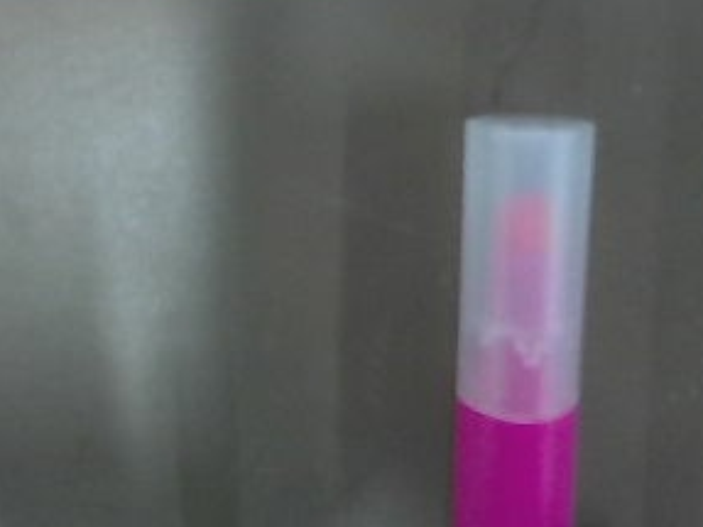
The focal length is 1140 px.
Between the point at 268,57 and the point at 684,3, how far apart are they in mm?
53

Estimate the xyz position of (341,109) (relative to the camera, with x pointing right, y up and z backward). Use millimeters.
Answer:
(-1, 20, -143)

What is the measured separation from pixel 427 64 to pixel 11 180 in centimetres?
5.5

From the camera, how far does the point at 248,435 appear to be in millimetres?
153

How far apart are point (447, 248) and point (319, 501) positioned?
0.128 ft

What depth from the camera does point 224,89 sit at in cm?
14.2

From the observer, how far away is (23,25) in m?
0.139

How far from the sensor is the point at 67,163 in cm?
14.4

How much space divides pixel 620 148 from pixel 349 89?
0.036 metres

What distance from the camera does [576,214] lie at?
0.142 m

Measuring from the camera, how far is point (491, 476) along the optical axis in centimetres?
14.7

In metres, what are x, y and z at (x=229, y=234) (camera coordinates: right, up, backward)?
(-0.016, 0.004, -0.146)

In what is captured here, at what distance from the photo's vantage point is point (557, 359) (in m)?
0.144

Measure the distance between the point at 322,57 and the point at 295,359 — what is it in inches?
1.56

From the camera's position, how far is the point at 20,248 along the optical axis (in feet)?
0.479

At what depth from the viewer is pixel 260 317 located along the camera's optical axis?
149 mm

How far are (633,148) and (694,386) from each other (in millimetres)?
34

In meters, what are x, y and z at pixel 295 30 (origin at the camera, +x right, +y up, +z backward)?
(-0.007, 0.029, -0.141)
